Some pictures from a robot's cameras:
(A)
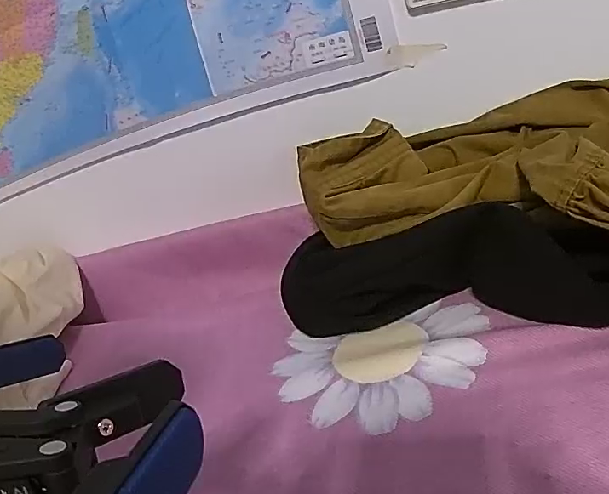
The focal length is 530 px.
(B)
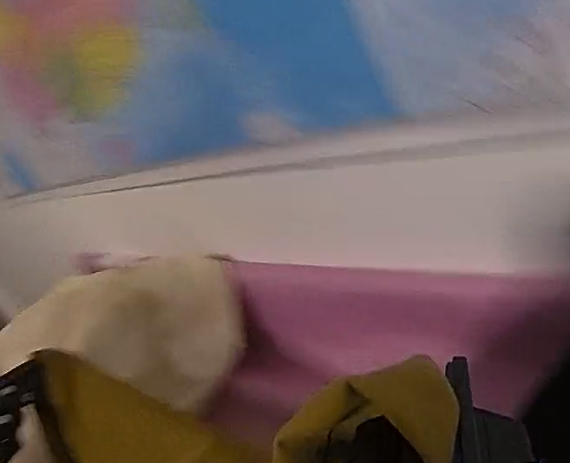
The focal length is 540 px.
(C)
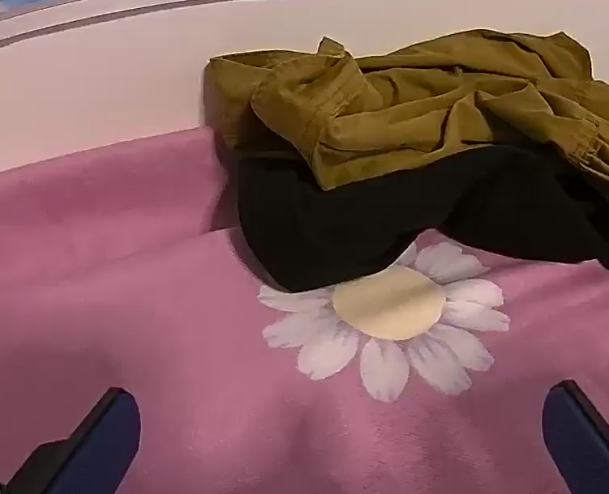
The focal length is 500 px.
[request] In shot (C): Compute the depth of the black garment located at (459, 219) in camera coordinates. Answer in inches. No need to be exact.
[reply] 11 inches
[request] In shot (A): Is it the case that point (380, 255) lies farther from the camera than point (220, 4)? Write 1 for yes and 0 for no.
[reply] 0
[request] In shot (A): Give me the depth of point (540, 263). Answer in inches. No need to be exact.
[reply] 11 inches
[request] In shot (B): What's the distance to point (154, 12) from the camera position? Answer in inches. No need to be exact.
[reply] 12 inches
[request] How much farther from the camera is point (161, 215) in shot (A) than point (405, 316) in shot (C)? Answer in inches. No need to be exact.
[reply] 9 inches
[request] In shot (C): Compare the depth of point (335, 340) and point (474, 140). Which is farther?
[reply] Point (474, 140)
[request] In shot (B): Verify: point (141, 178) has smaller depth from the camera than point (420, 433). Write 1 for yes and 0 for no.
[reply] 0
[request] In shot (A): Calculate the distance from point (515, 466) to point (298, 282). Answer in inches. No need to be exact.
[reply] 7 inches
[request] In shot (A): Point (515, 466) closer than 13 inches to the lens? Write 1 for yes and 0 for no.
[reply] 1
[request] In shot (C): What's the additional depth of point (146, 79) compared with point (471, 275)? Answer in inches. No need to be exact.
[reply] 2 inches
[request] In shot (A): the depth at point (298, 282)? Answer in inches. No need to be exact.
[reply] 13 inches
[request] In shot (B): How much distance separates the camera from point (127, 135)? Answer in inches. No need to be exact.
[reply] 16 inches
